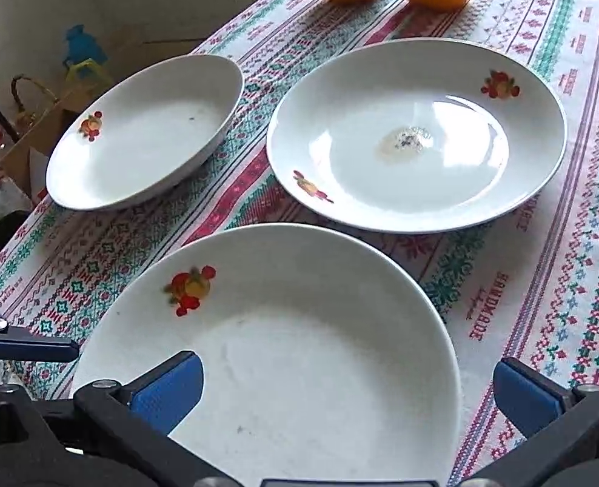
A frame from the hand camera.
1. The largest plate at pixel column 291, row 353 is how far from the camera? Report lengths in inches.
8 in
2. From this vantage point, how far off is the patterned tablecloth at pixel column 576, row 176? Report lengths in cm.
24 cm
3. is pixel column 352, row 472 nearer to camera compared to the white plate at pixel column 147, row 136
yes
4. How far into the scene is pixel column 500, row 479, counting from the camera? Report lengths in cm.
6 cm
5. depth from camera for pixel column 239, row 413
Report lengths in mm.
206 mm
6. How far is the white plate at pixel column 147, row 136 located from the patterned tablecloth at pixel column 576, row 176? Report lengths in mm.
331 mm
